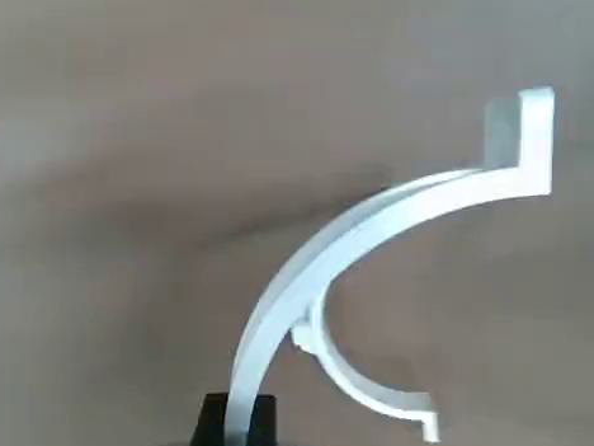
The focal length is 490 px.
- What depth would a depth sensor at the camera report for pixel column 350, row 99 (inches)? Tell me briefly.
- Its depth is about 10.6 inches.
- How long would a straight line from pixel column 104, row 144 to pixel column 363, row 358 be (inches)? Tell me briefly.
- Around 7.9 inches, point to point.
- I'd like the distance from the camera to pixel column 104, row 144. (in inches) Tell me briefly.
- Somewhere near 11.3 inches.
